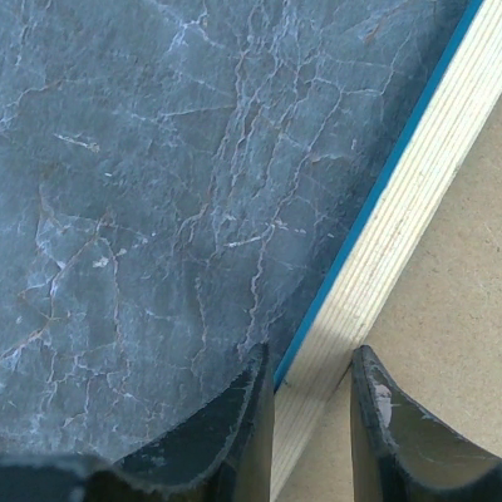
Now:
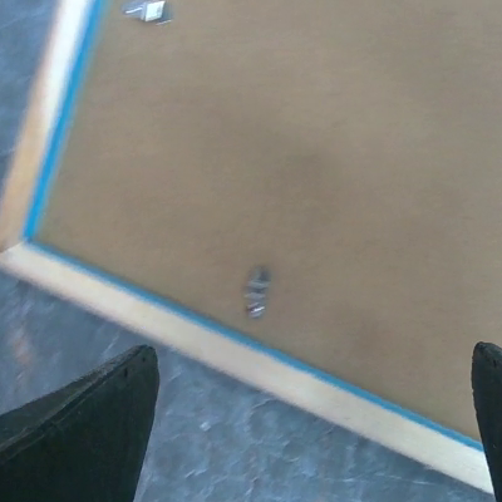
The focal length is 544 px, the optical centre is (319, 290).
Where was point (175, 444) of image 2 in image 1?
out of view
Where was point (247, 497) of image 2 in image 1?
out of view
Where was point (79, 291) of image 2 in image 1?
out of view
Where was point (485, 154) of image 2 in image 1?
out of view
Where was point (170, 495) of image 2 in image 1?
out of view
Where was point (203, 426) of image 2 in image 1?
out of view
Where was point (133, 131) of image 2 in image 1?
out of view
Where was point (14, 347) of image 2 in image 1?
out of view
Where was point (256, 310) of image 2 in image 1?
out of view
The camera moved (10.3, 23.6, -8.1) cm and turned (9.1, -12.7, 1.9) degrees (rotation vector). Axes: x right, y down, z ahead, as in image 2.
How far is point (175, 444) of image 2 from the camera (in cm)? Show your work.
Same point in image 1: out of view, so can't triangulate
Estimated depth ≈ 26.2 cm
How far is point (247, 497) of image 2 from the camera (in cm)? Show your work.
Same point in image 1: out of view, so can't triangulate
Estimated depth ≈ 25.7 cm
